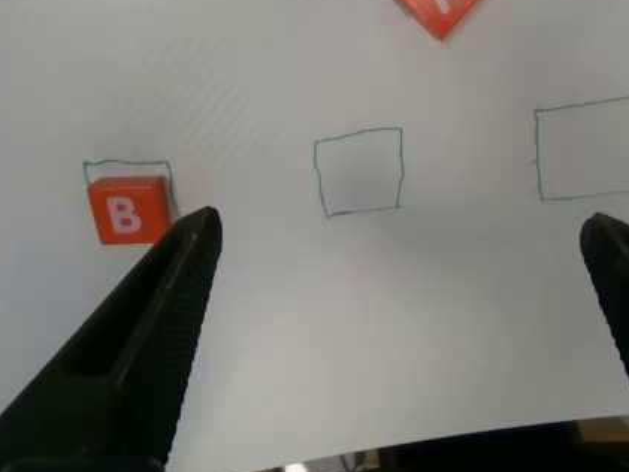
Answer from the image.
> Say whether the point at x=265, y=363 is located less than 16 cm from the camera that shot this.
no
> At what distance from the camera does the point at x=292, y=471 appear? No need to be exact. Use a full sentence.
The point at x=292, y=471 is at a depth of 32 cm.
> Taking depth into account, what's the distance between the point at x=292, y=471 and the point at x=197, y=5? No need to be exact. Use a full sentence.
A straight line from the point at x=292, y=471 to the point at x=197, y=5 would be 28 cm long.
